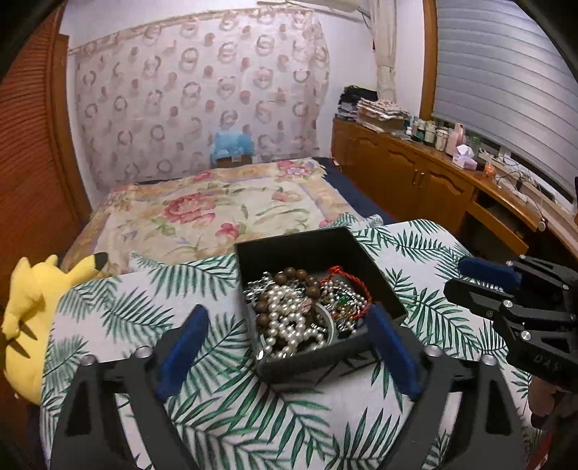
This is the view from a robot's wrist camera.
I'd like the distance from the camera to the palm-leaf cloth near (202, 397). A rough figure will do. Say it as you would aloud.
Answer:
Fifteen centimetres
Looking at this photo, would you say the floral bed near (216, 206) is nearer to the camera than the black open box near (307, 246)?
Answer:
No
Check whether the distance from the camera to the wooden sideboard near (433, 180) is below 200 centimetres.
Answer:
Yes
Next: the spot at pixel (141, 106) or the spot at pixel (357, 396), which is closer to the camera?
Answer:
The spot at pixel (357, 396)
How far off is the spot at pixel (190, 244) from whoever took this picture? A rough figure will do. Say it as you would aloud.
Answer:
Seventy-four centimetres
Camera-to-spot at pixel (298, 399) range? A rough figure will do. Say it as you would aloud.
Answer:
Sixteen centimetres
